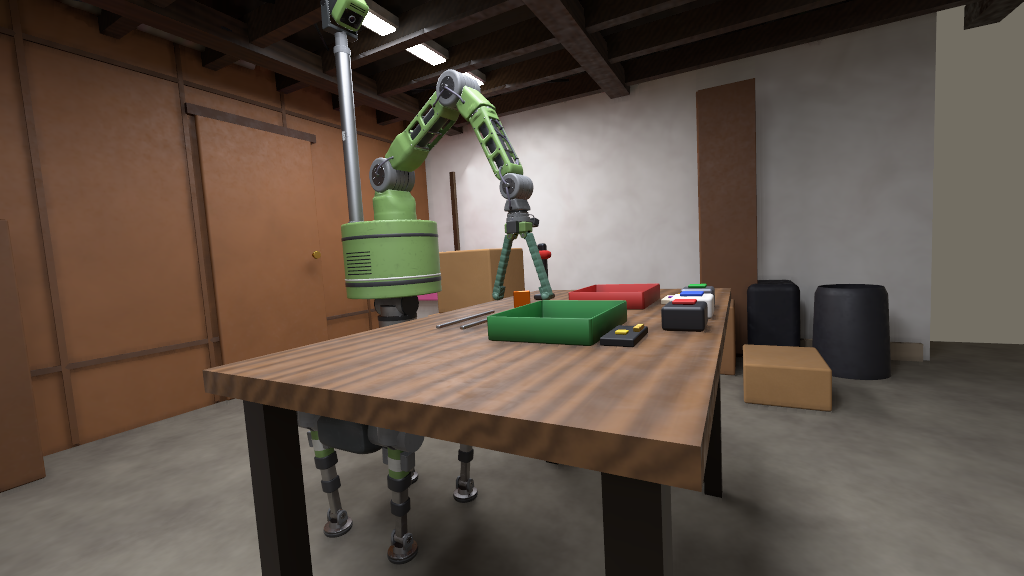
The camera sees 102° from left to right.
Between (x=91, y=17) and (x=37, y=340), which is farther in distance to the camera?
(x=91, y=17)

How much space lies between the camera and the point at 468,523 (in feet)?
4.939

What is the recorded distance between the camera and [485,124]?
1.240 m

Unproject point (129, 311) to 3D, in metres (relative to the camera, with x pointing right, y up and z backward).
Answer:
(-2.395, -0.147, -2.625)

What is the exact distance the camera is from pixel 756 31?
324.0 centimetres

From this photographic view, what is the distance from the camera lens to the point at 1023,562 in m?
1.188

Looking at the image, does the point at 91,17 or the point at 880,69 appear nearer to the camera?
the point at 91,17

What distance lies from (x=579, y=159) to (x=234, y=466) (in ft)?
12.031

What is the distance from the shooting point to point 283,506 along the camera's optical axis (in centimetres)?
75.9

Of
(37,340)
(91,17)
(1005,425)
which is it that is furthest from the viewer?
(91,17)

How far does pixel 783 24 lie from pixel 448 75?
3216 mm

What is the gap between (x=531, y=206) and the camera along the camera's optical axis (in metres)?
4.503

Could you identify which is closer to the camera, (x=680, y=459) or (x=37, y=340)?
(x=680, y=459)

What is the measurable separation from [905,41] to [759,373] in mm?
2705

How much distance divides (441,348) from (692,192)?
3556mm

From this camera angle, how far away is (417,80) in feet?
11.362

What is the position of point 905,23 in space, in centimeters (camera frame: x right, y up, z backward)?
(280.1, 188.3, -298.4)

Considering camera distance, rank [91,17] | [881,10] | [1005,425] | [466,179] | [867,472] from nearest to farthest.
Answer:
[867,472], [1005,425], [91,17], [881,10], [466,179]

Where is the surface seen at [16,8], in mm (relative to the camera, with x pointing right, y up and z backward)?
(-2621, 1479, -2218)

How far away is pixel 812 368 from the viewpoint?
2.300m

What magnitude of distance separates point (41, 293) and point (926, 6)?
5.679 metres

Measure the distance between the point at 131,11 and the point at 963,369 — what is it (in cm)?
555.7

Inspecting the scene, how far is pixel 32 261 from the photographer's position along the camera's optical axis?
2.268 metres
